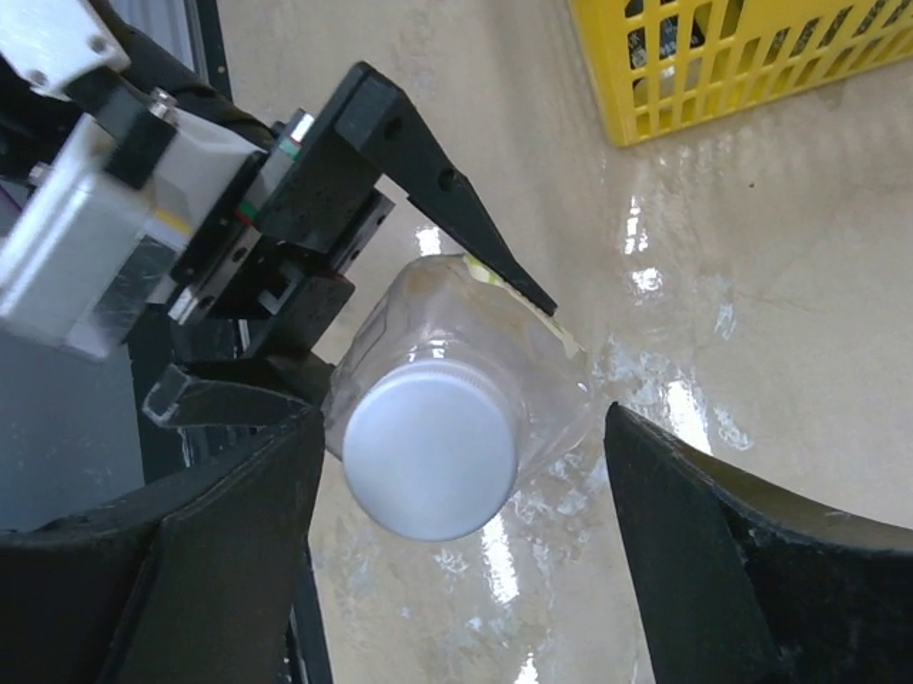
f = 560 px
Operator: Check whether the bottle at pixel (458, 395) sits less than 0.01 m away from the jaw tips.
Robot: no
Operator: Is the white cap positioned less than 0.01 m from the arm's fingertips?
Robot: no
